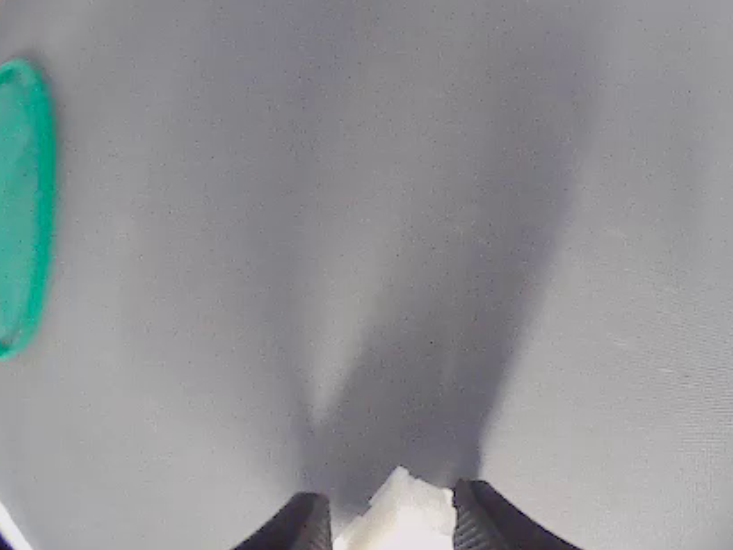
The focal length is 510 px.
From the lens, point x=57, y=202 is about 3.9 inches away.
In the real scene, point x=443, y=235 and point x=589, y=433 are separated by 2.0 inches, point to point.
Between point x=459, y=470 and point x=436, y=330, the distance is 1.2 inches.
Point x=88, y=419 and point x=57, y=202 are 2.2 inches apart.
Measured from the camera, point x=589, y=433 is 3.5 inches away.
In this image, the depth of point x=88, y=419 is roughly 4.0 inches.
